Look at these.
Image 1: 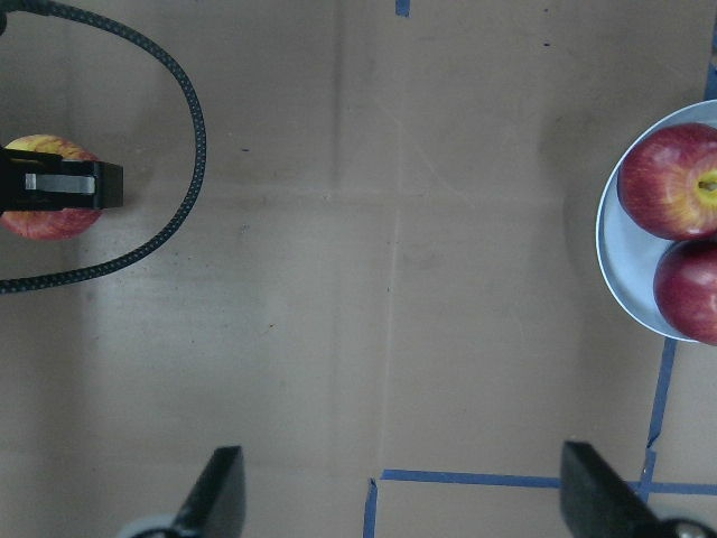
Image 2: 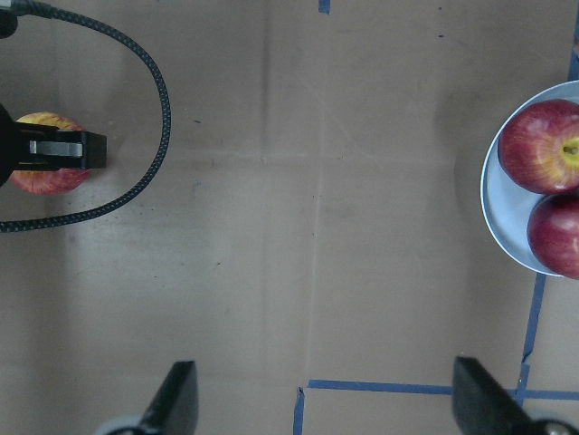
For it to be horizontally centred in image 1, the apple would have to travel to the left.
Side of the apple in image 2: right.
